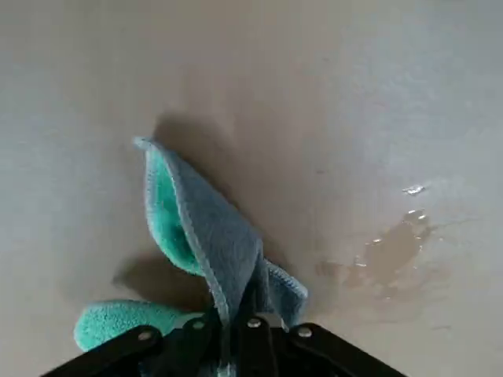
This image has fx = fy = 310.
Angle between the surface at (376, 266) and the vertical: 90°
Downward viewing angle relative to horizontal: 64°
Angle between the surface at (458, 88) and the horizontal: 0°
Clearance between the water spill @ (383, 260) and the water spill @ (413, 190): 10 mm
